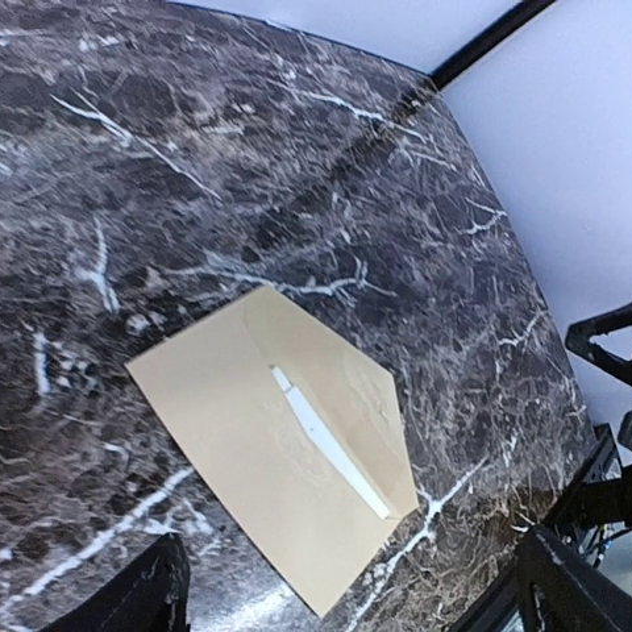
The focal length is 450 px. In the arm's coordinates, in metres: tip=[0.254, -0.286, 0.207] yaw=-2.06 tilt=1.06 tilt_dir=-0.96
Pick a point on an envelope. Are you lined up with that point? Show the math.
Envelope: pixel (281, 414)
Spot straight below the gripper: (144, 531)
Gap right in the picture ≈ 0.087 m
Gap up in the picture ≈ 0.088 m
Picture right, in the arm's axes = (cos(yaw), sin(yaw)) = (cos(-2.06), sin(-2.06)) = (-0.470, -0.883)
Picture up, in the arm's axes = (-sin(yaw), cos(yaw)) = (0.883, -0.470)
Move = gap right × picture right + gap up × picture up = 0.087 × (-0.470, -0.883) + 0.088 × (0.883, -0.470) = (0.037, -0.118) m
Target = tip + move = (0.254, -0.286) + (0.037, -0.118) = (0.291, -0.404) m
Distance to move = √(0.037² + (-0.118)²) = 0.124 m
Lined up (within 0.02 m)? 0.124 ≥ 0.02, so no
